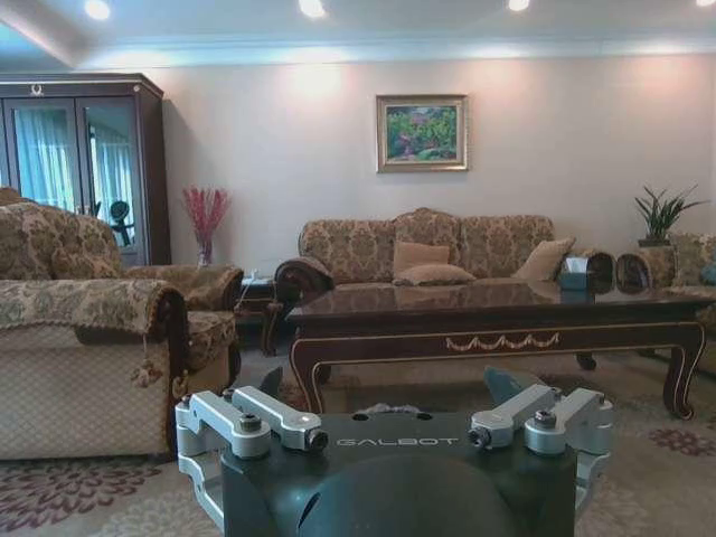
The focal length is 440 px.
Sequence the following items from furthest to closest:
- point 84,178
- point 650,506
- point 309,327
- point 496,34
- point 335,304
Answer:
point 496,34 → point 84,178 → point 335,304 → point 309,327 → point 650,506

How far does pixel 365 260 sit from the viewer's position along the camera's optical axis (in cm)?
351.3

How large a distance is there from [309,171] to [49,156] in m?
2.00

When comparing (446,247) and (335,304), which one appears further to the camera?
(446,247)

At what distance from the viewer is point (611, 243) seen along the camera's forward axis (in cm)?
388.0

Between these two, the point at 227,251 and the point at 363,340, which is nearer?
the point at 363,340

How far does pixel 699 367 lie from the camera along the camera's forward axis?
2297 millimetres

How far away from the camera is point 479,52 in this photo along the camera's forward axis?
376.7 centimetres

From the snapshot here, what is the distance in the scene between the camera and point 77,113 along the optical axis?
327.6cm

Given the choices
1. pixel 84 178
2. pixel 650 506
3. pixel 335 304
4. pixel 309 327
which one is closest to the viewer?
pixel 650 506

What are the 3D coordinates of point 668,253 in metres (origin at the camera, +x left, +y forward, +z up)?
(-1.863, 2.642, 0.123)

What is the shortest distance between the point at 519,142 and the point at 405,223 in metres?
1.28

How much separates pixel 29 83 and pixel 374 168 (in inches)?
105.38

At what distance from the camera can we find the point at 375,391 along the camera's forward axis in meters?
2.32

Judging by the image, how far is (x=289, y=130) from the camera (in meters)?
3.77

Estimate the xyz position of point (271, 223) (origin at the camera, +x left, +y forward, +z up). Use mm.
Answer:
(767, 3804, 437)

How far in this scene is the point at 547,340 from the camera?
5.771 feet

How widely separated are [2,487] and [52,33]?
3423 mm

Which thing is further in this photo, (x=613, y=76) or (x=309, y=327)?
(x=613, y=76)

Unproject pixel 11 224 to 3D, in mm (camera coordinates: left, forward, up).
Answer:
(1330, 1665, 189)

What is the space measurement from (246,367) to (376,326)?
1.40m

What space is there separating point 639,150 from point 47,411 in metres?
4.55

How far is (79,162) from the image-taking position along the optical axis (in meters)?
3.31
